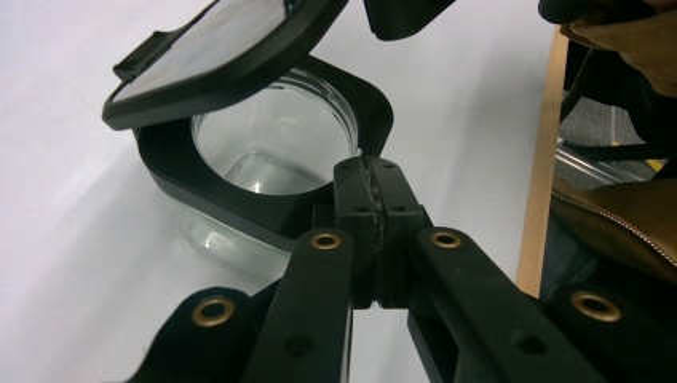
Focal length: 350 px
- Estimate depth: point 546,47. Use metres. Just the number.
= 0.323
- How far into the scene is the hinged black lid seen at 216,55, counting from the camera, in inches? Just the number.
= 3.6
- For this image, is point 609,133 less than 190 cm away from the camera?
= yes
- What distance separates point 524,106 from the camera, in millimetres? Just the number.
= 278
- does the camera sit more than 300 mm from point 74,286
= no
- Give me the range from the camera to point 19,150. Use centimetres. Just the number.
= 18.1
